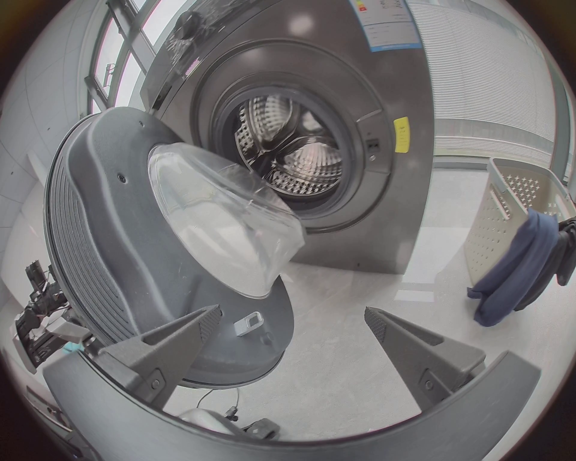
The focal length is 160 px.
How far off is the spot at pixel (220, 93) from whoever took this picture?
Somewhere near 0.219 metres.
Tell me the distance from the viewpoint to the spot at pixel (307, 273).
Maybe 0.650 metres.
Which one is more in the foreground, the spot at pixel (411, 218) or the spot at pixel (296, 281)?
the spot at pixel (411, 218)
